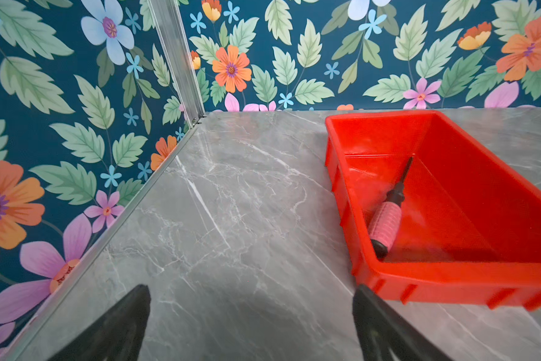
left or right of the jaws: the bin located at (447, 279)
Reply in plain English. The answer is right.
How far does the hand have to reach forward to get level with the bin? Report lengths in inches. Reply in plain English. Still 0.9 in.
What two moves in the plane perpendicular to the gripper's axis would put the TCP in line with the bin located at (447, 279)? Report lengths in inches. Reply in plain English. Shift 4.6 in right and 0.9 in down.
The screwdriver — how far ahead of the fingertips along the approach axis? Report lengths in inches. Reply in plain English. Something like 3.7 in.
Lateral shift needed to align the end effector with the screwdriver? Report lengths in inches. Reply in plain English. Approximately 4.8 in right.
